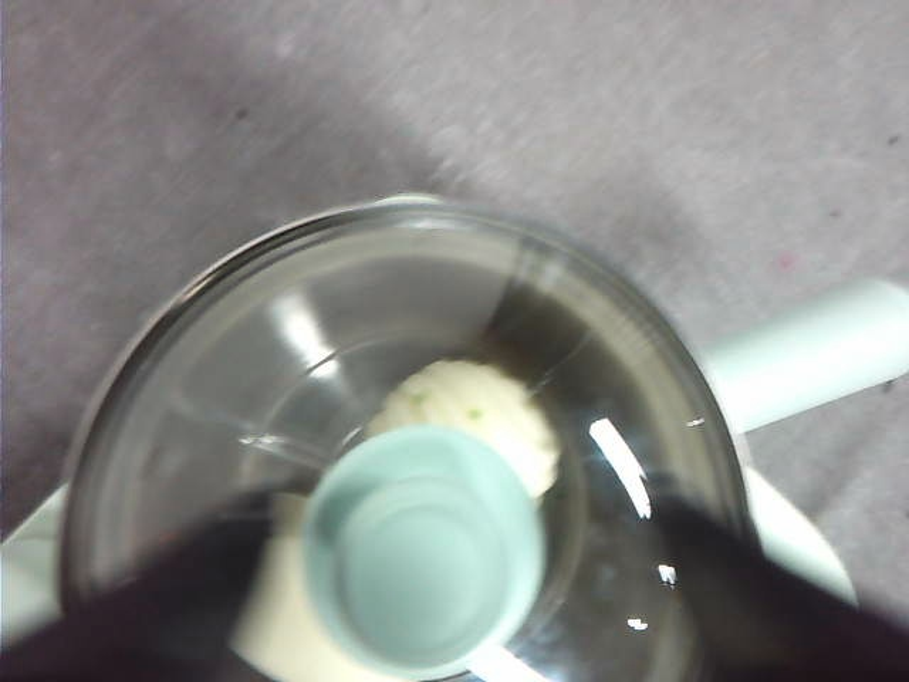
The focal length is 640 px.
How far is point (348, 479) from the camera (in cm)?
12.0
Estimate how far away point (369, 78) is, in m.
0.314
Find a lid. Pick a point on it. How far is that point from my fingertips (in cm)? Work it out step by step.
Where the fingertips would meet: pixel (470, 496), depth ~ 12.3 cm
Lid: pixel (371, 323), depth ~ 16.4 cm
Ahead = object depth - fingertip depth = 16.4 - 12.3 = 4.1 cm
Right of the fingertips ~ -2.5 cm
Down from the fingertips ~ -3.4 cm
Distance = sqrt(ahead**2 + right**2 + down**2) = sqrt(4.1**2 + (-2.5)**2 + (-3.4)**2) = 5.9 cm
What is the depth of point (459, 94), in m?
0.316
